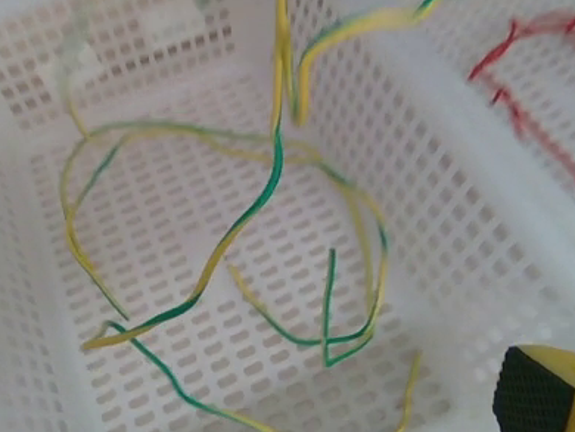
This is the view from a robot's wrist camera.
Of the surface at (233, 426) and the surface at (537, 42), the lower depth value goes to the surface at (233, 426).
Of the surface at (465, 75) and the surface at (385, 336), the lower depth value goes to the surface at (385, 336).
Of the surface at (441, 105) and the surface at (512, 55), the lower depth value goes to the surface at (441, 105).
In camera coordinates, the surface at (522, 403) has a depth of 9.4cm.
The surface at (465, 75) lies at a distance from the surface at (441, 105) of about 14.9cm.
